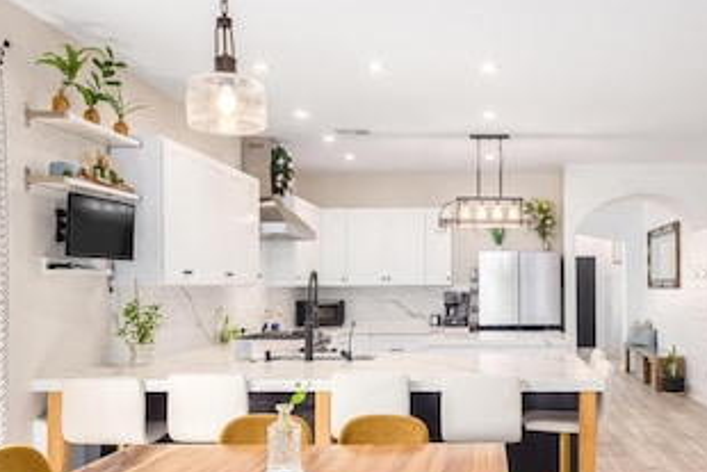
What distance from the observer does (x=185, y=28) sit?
4499mm

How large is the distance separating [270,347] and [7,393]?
1.79 m

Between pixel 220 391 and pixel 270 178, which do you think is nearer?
pixel 220 391

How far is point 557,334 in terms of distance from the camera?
311 inches

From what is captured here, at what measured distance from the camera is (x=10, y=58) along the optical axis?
4271 mm

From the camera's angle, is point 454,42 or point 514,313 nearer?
point 454,42

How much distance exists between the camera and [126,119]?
5.44 m

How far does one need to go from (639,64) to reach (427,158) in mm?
3659

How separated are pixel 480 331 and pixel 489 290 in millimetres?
449

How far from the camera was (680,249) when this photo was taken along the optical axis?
372 inches

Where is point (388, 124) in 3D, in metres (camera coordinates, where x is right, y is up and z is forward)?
(0.32, 0.92, 6.60)

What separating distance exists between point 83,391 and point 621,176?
5995 mm

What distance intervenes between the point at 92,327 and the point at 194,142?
6.68 feet

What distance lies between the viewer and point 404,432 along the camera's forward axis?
10.8 feet

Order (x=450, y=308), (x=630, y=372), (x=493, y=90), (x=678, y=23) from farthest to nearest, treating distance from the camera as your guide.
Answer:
(x=630, y=372), (x=450, y=308), (x=493, y=90), (x=678, y=23)

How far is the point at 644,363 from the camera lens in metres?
9.92

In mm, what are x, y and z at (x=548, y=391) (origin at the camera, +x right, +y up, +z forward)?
(1056, -842, 4102)

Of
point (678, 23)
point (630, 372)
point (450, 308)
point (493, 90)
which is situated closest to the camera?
point (678, 23)

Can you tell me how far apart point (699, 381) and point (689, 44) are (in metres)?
5.60

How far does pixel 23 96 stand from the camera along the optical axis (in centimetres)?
439

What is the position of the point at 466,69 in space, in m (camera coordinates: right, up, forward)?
(0.72, 1.04, 4.91)

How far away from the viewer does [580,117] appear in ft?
19.9

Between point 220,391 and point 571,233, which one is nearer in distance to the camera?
point 220,391
